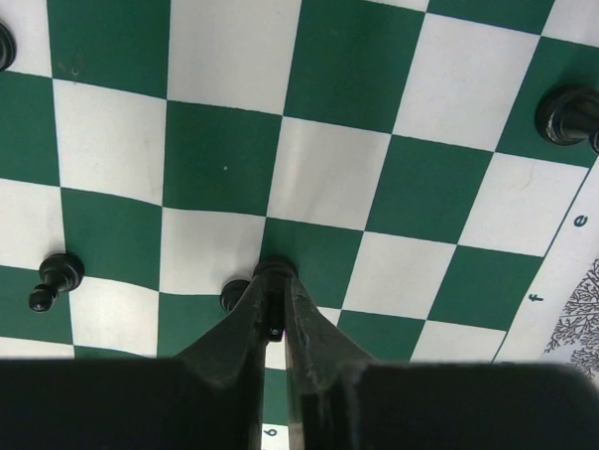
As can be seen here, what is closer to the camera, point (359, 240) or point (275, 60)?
point (275, 60)

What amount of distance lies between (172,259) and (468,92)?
0.12 metres

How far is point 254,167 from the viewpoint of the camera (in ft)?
0.48

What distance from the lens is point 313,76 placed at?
13.5 centimetres

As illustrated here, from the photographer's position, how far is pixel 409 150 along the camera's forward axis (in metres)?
0.15

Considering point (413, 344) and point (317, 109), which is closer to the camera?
point (317, 109)

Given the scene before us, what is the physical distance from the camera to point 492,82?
0.14 m

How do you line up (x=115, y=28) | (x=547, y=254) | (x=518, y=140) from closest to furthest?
(x=115, y=28) < (x=518, y=140) < (x=547, y=254)

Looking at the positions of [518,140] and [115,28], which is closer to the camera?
[115,28]

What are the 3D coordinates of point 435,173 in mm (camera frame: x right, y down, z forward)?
(47, -18, 153)

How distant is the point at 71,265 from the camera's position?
0.511ft

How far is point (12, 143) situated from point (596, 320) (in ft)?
0.79

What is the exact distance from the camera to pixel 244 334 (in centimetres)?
9.1

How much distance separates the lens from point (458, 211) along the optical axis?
160 millimetres

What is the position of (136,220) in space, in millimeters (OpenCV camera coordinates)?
(-60, -2, 153)

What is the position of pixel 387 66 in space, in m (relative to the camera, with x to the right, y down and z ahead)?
(0.027, -0.049, 0.135)

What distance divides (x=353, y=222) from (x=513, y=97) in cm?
6.6

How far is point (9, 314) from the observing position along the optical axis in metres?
0.17

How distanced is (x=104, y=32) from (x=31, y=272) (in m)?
0.10

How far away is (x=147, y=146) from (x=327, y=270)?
0.08 m

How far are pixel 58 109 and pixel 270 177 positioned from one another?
7.2 centimetres

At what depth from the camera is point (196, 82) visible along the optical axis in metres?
0.13

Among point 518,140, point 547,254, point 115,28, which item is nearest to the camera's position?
point 115,28
